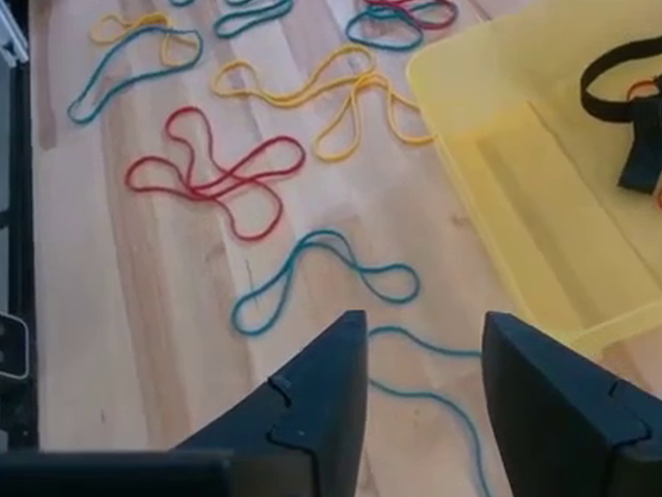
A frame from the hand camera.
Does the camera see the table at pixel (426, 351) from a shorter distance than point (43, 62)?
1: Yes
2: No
1
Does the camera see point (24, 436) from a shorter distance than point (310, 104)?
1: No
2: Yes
2
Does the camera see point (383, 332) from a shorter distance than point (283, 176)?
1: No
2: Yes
2
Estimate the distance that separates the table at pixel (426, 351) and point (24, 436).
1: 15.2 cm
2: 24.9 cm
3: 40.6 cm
2
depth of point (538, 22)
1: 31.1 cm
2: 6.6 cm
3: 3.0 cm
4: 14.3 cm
1
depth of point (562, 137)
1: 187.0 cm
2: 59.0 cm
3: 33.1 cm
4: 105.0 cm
3
